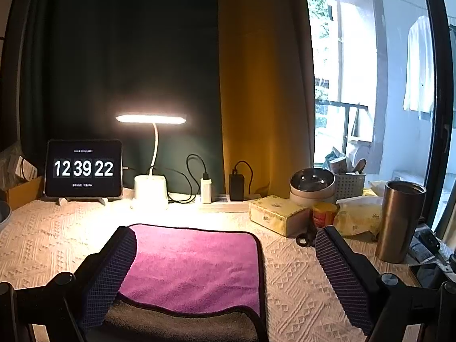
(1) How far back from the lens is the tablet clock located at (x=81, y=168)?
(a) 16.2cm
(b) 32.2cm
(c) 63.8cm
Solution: (c) 63.8cm
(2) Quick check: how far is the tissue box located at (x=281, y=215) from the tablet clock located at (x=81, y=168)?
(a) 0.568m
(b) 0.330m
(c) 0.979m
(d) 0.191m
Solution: (a) 0.568m
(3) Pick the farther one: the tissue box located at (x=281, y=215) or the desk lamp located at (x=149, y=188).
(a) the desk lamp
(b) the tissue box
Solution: (a) the desk lamp
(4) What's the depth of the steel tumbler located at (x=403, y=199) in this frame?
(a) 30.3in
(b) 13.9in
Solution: (b) 13.9in
